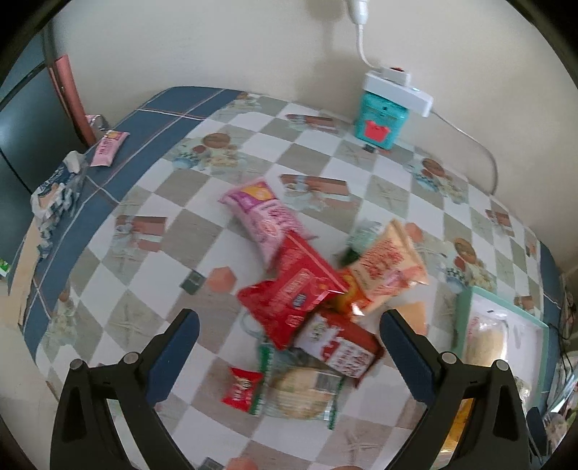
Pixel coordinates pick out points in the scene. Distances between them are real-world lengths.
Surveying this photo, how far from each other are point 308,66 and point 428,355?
1.538 ft

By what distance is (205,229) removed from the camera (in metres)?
0.25

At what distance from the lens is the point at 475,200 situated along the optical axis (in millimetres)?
307

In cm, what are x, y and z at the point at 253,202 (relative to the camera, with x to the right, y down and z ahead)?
(-3.5, -4.7, 22.2)

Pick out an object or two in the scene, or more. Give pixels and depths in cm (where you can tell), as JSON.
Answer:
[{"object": "clear wrapper", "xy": [300, 394]}, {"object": "small red sachet", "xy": [242, 391], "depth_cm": 16.1}]

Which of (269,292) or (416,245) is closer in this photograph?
(269,292)

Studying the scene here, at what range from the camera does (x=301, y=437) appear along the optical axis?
15.2 cm

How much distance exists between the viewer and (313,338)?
0.17 metres

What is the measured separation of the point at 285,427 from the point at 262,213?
0.21 meters

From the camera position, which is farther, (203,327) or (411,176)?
(411,176)

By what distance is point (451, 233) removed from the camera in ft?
0.88

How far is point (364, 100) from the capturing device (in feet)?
0.92

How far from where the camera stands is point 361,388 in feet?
0.58

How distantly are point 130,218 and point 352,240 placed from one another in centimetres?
28.6

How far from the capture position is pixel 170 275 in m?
0.22

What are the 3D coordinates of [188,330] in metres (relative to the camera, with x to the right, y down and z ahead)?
(-0.047, 0.039, 0.092)

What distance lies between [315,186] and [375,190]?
8.7cm
